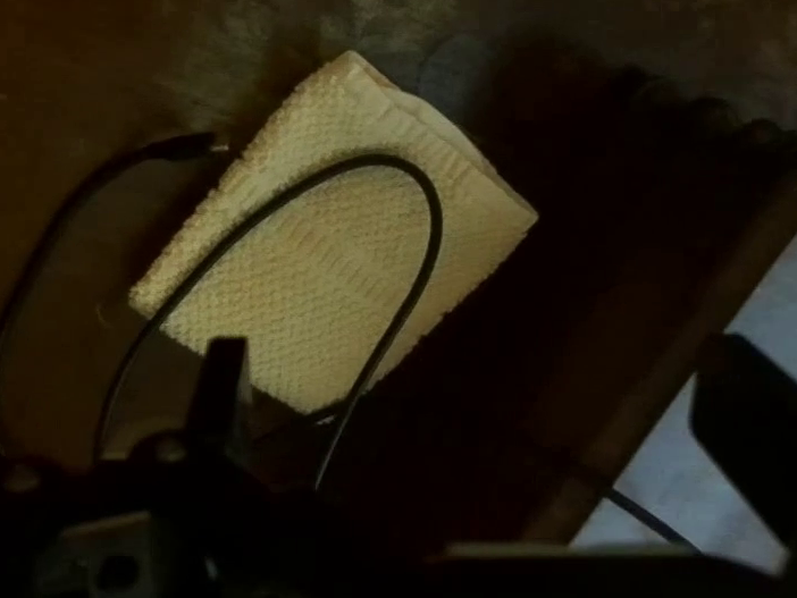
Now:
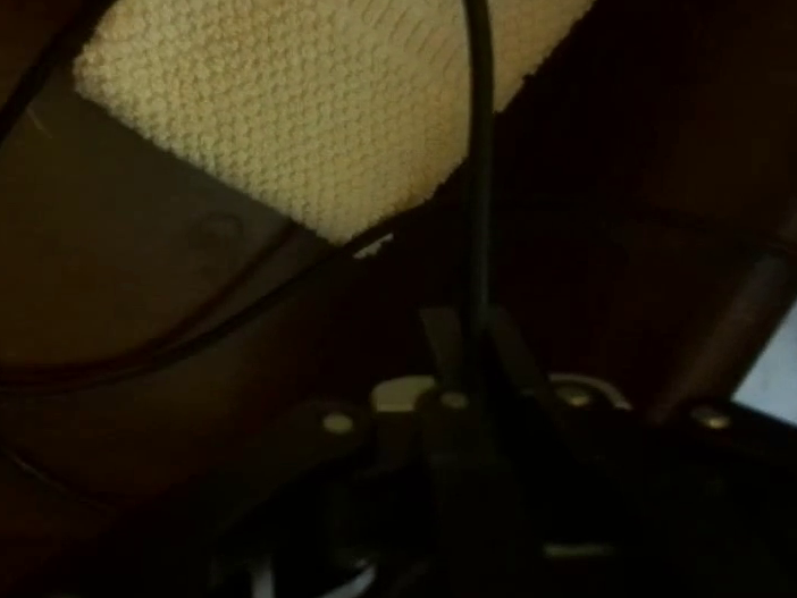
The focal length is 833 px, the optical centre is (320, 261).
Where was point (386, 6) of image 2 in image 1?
[344, 265]
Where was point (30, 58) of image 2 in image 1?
[101, 280]
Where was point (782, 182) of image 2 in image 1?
[591, 426]
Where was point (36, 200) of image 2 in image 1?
[92, 367]
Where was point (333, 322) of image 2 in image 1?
[296, 466]
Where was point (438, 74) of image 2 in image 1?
[380, 309]
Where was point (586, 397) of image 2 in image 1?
on the gripper
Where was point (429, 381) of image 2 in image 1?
on the gripper
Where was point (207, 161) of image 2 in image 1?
hidden
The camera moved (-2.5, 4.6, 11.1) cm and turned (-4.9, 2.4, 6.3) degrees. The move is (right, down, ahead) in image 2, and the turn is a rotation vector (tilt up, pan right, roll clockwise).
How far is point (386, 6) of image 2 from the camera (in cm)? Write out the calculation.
Match in image 1: (344, 265)
Lens distortion: small
Corrected for the turn = (344, 265) rotated by (4.9, -2.4, -6.3) degrees = (306, 193)
Shift in y = 193 - 6 = 187 px
Pixels from centre = 193 - 261 = -68 px
Depth = (focal length * move down - pixels from centre * move ahead) / shift = (833 * 4.6 - (-68) * 11.1) / 187 = (3831.8 - (-754.8)) / 187 = 4586.6 / 187 = 24.5 cm
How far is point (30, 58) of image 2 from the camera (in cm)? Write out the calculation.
Match in image 1: (101, 280)
Lens distortion: small
Corrected for the turn = (101, 280) rotated by (4.9, -2.4, -6.3) degrees = (63, 235)
Shift in y = 235 - 58 = 177 px
Pixels from centre = 235 - 261 = -26 px
Depth = (focal length * move down - pixels from centre * move ahead) / shift = (833 * 4.6 - (-26) * 11.1) / 177 = (3831.8 - (-288.6)) / 177 = 4120.4 / 177 = 23.3 cm
